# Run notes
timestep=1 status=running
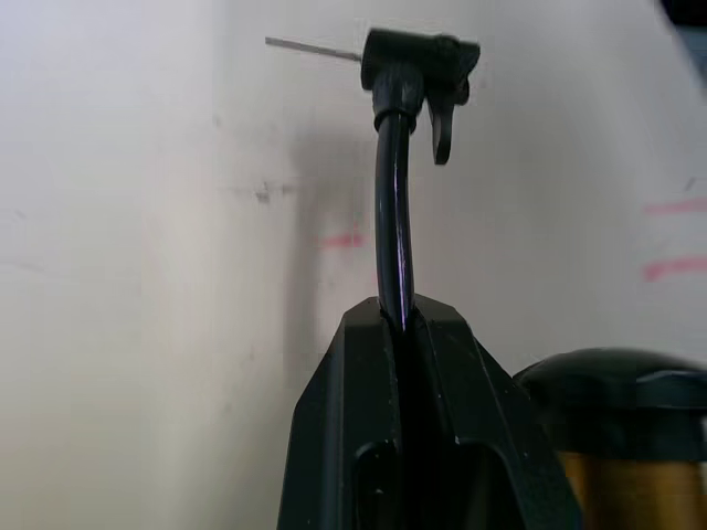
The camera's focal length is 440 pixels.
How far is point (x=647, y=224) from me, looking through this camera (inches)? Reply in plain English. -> Point (x=647, y=224) lies at roughly 5.1 inches from the camera.
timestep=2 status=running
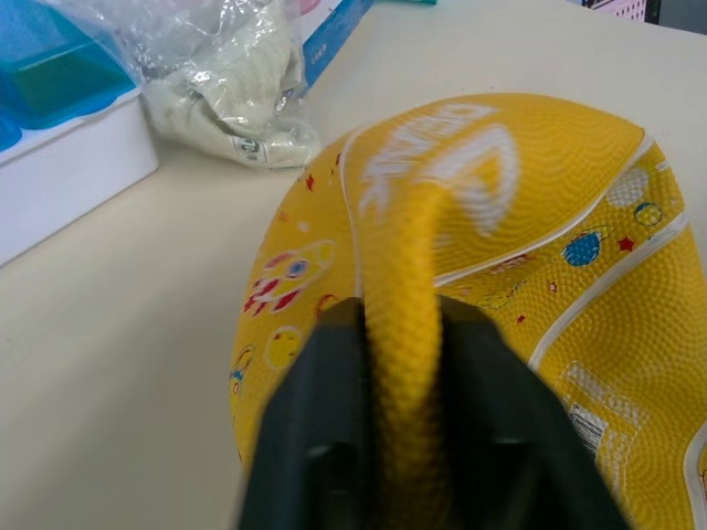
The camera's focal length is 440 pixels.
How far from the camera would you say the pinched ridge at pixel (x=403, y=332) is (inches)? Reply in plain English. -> The z-distance from the camera to the pinched ridge at pixel (x=403, y=332) is 2.6 inches.
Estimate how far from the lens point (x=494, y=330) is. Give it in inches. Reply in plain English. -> The z-distance from the camera to point (x=494, y=330) is 2.7 inches.
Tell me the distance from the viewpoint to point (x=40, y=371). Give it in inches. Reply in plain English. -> Point (x=40, y=371) has a depth from the camera of 8.6 inches.
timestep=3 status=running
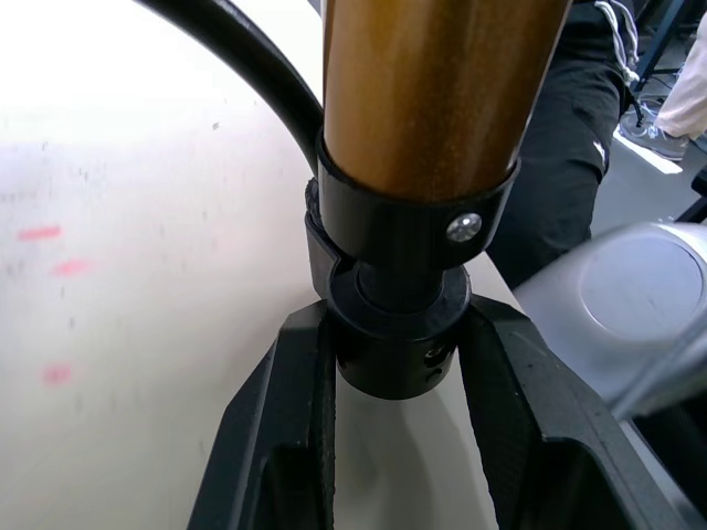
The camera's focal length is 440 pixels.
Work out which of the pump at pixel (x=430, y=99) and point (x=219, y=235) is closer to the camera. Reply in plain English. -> Of the pump at pixel (x=430, y=99) and point (x=219, y=235), the shallower in depth is the pump at pixel (x=430, y=99).
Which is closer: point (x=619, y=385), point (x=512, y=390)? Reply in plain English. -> In this photo, of point (x=619, y=385) and point (x=512, y=390), the one closer to the camera is point (x=512, y=390).
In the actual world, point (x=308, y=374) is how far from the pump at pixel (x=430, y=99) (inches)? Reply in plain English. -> Point (x=308, y=374) and the pump at pixel (x=430, y=99) are 1.7 inches apart.
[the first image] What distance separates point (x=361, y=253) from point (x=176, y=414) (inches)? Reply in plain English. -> Point (x=361, y=253) and point (x=176, y=414) sit about 2.6 inches from each other.
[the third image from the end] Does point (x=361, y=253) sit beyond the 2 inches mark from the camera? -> Yes.
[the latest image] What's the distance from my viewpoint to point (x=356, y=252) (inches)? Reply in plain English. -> Relative to the camera, point (x=356, y=252) sits at a depth of 2.8 inches.
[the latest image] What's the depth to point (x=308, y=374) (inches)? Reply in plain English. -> The z-distance from the camera to point (x=308, y=374) is 2.7 inches.
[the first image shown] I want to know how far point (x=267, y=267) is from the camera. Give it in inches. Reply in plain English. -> The picture puts point (x=267, y=267) at a depth of 5.0 inches.
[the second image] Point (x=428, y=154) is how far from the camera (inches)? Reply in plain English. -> Point (x=428, y=154) sits 3.2 inches from the camera.
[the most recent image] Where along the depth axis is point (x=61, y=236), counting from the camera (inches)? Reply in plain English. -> The z-distance from the camera to point (x=61, y=236) is 4.9 inches.
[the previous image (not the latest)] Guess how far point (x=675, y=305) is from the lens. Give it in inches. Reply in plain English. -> Point (x=675, y=305) lies at roughly 5.5 inches from the camera.
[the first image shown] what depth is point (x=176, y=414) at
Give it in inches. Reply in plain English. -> The depth of point (x=176, y=414) is 4.3 inches.
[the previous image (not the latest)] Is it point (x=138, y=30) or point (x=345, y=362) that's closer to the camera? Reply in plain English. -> For point (x=138, y=30) versus point (x=345, y=362), closer to the camera is point (x=345, y=362).
